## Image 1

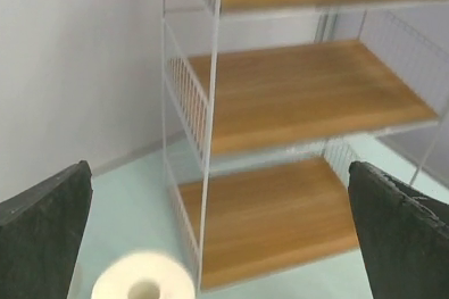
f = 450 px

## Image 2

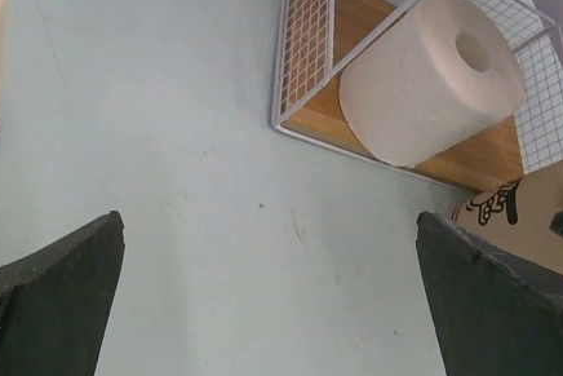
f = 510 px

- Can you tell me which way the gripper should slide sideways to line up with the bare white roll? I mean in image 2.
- Right.
